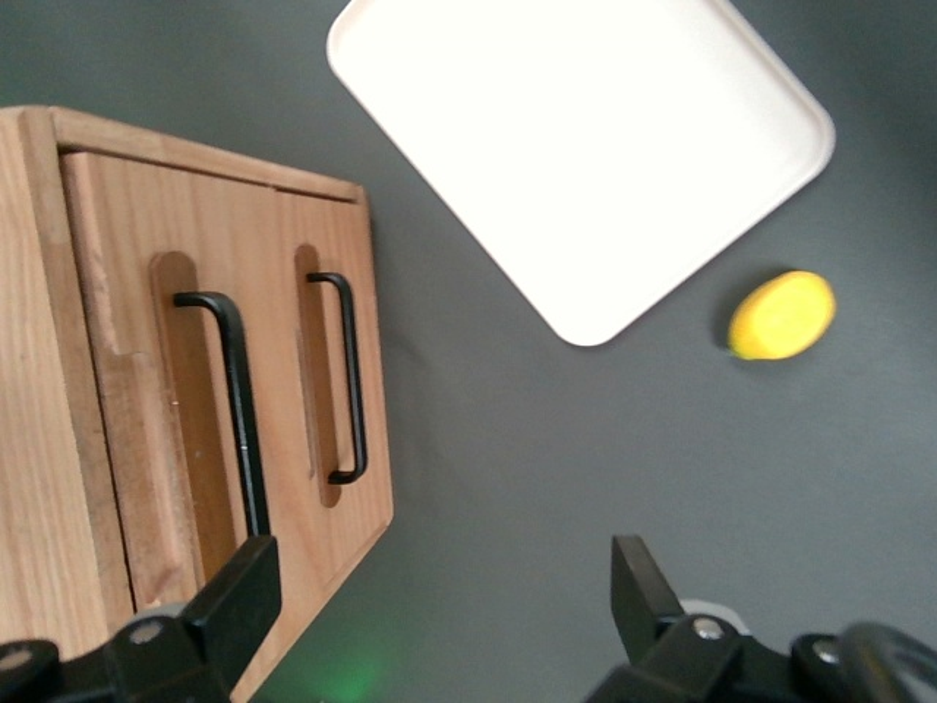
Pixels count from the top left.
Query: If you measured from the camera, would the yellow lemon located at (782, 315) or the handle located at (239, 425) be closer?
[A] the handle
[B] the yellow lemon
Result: [A]
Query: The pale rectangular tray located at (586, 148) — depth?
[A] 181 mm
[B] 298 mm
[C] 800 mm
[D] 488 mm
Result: [D]
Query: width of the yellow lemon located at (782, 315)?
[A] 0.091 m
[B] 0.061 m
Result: [B]
